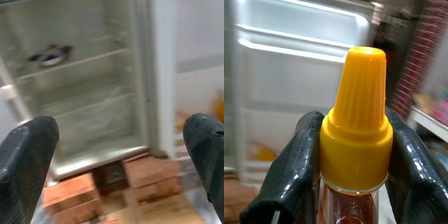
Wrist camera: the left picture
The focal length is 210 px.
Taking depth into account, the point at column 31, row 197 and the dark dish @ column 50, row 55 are 645 mm apart.
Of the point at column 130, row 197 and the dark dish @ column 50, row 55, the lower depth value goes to the dark dish @ column 50, row 55.
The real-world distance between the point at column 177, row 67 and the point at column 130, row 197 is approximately 591 mm.
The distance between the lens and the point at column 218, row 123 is 84 mm.
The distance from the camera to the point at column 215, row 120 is 87 mm.
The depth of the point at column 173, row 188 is 846 mm.
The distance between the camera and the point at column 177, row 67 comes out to 545 mm.
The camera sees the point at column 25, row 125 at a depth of 79 mm.
